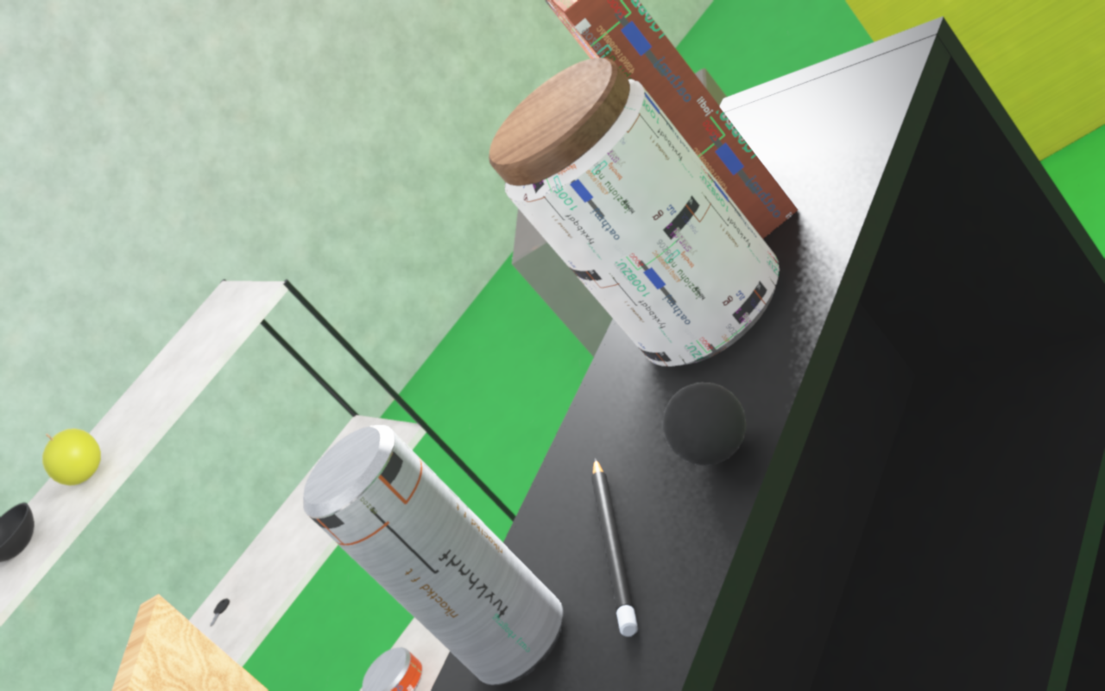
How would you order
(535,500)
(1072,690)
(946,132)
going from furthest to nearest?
(1072,690)
(946,132)
(535,500)

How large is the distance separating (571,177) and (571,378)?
3.10 metres

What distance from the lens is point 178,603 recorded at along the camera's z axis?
4163 millimetres

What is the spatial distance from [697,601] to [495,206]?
3882 mm

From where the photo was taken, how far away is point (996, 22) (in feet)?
10.57

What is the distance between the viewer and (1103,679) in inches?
50.09

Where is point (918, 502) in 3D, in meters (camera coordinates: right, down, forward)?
(0.237, 0.101, 1.137)

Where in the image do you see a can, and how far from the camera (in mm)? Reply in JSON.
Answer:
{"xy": [432, 554], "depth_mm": 781}

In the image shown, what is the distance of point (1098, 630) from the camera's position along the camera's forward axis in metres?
1.31

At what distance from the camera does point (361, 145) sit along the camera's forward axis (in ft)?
14.43

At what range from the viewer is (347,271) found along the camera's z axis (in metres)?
4.39

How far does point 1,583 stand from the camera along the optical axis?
2064 mm

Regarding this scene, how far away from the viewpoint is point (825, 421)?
114.5 cm

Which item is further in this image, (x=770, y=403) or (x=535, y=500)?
(x=535, y=500)

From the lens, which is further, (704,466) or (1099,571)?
(1099,571)

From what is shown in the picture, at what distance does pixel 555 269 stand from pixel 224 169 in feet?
4.45

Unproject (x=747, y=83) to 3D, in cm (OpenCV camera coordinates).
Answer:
(49.7, -66.9, 447.9)

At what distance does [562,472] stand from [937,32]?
0.34 metres
